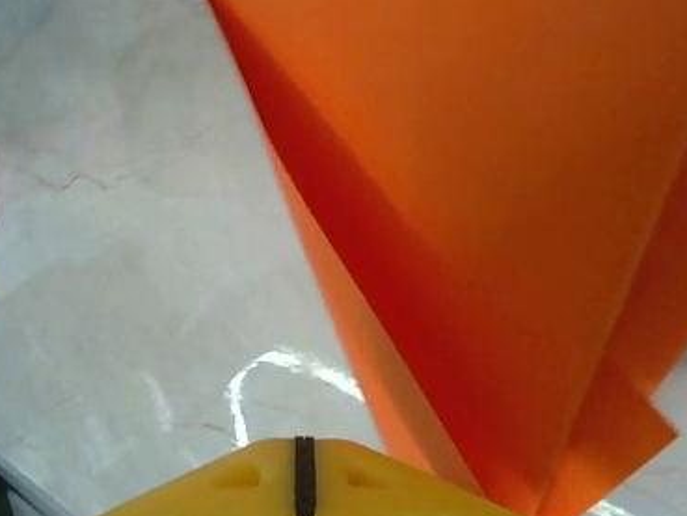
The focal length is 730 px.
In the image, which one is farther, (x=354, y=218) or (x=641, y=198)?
(x=354, y=218)

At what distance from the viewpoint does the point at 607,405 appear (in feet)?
0.36

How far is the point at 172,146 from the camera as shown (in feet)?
0.49

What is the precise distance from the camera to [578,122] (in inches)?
3.67

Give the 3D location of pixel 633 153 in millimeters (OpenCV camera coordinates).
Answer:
(35, -13, 91)

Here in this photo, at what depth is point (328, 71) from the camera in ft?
0.38

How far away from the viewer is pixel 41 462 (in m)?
0.28

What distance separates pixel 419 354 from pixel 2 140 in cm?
13.6

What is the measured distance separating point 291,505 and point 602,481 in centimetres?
6.1

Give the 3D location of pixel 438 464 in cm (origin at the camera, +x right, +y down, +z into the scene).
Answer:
(1.7, 3.7, 13.5)

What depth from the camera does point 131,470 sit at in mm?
232

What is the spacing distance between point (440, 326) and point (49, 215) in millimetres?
124

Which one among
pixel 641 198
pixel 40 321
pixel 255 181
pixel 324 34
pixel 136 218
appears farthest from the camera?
pixel 40 321

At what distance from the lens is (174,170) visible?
154 millimetres

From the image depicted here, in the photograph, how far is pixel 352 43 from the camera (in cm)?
11.0

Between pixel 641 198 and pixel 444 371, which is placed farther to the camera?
pixel 444 371

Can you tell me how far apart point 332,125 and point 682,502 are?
0.254 feet

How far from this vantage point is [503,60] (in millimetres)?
96

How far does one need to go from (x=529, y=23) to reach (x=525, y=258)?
3.3 cm

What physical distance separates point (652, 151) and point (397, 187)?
39 millimetres

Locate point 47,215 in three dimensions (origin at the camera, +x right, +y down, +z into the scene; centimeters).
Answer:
(-8.2, -1.2, 19.6)

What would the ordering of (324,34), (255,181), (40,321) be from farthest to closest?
(40,321)
(255,181)
(324,34)
